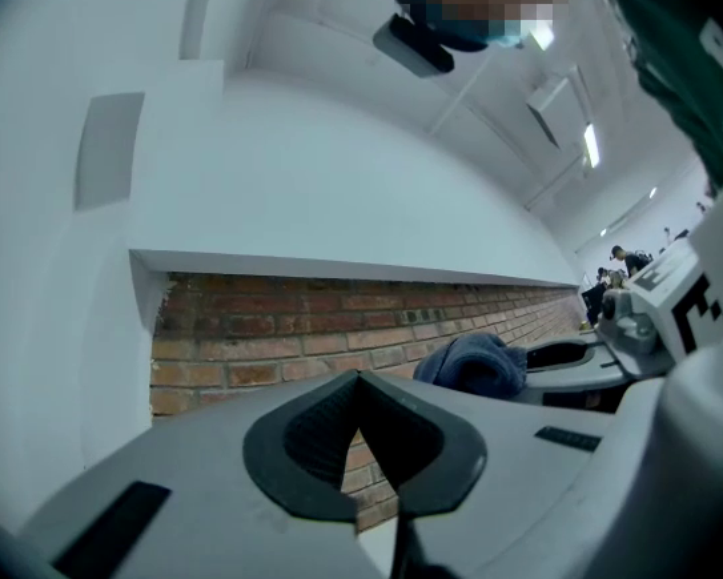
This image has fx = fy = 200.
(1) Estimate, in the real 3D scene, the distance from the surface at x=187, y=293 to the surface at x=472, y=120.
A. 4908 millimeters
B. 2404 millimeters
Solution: B. 2404 millimeters
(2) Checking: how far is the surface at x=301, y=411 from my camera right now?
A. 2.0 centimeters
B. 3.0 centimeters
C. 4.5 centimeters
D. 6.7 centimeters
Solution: D. 6.7 centimeters
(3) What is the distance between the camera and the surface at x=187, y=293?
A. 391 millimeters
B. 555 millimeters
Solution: A. 391 millimeters
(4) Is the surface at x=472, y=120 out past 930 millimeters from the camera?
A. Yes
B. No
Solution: A. Yes
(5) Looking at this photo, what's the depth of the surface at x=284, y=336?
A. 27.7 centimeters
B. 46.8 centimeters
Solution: B. 46.8 centimeters
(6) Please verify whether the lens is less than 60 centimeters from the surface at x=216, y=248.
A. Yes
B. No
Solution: A. Yes
